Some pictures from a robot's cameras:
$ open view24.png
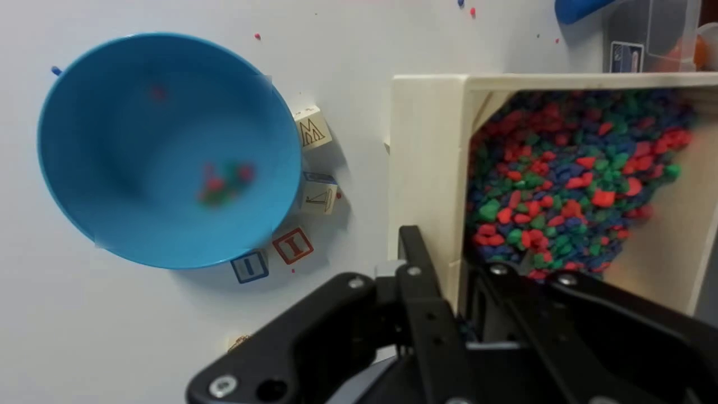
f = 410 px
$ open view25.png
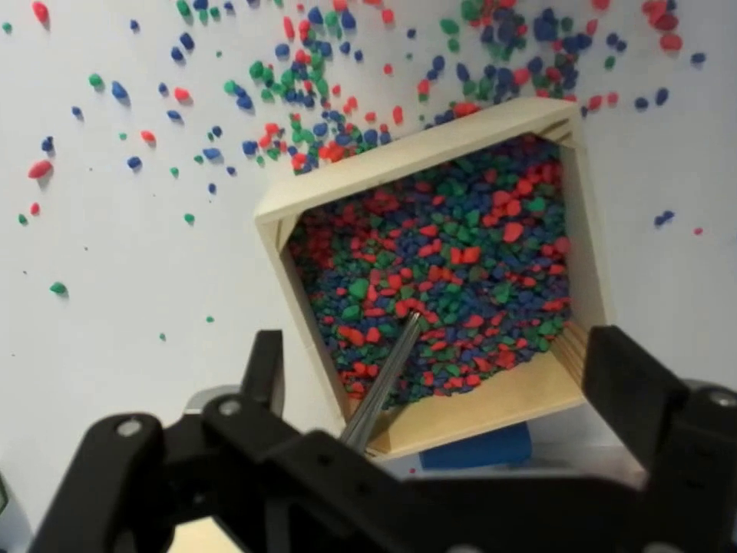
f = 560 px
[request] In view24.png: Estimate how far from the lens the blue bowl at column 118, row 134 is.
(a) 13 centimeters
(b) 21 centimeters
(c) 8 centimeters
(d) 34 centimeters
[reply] d
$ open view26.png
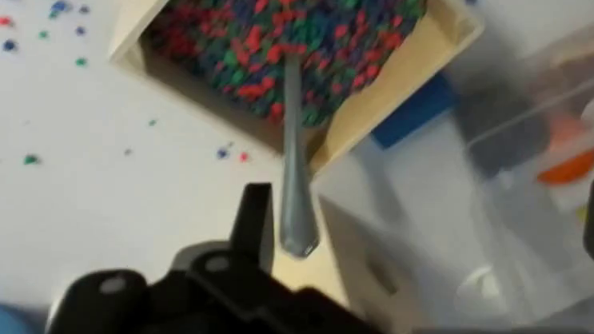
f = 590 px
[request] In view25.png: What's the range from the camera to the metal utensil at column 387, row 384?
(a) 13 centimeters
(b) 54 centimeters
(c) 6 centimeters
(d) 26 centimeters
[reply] d
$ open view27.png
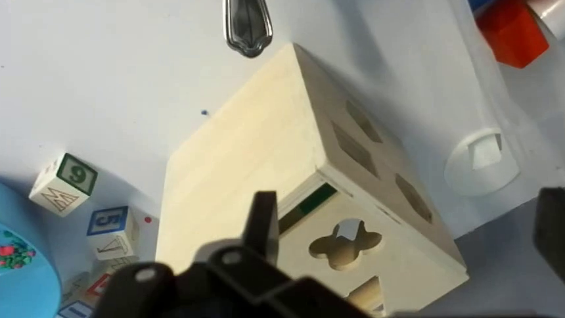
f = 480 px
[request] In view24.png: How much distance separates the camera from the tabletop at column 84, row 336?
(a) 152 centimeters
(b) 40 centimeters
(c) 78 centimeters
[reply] b
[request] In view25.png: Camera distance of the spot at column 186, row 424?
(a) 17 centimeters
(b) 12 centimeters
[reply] b
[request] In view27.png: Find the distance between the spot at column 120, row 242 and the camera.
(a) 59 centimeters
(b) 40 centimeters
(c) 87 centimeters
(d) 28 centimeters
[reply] b
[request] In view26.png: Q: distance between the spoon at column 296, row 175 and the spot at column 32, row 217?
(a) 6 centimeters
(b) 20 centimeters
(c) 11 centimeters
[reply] b
